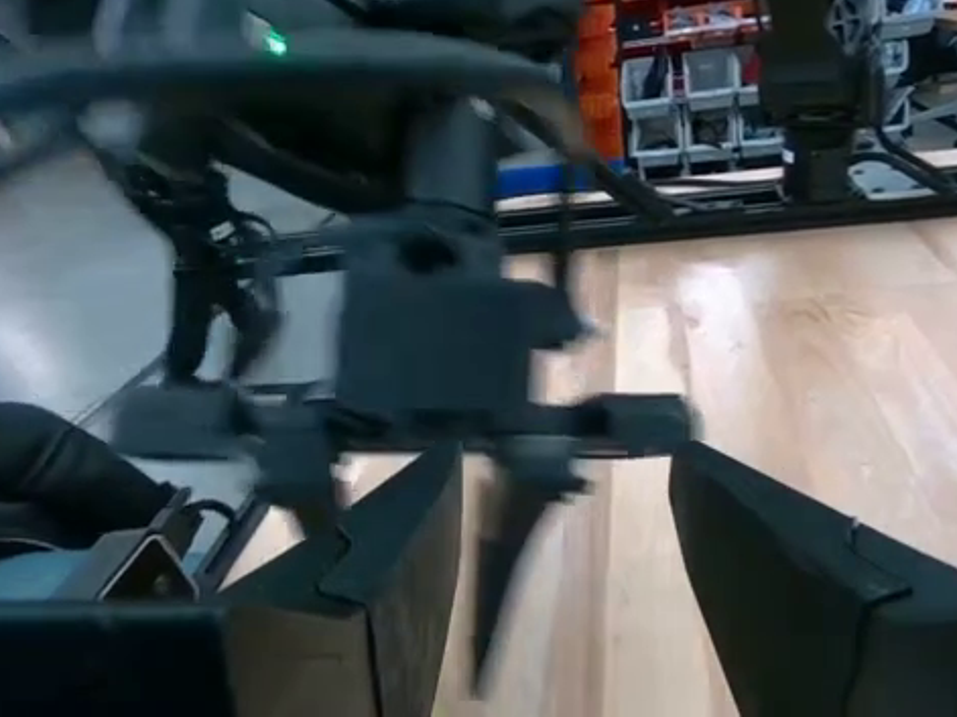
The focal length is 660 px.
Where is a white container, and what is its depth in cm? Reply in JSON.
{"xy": [712, 68], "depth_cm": 213.5}
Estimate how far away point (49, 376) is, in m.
2.371
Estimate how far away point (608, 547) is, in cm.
29.7
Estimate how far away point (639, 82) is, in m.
2.235
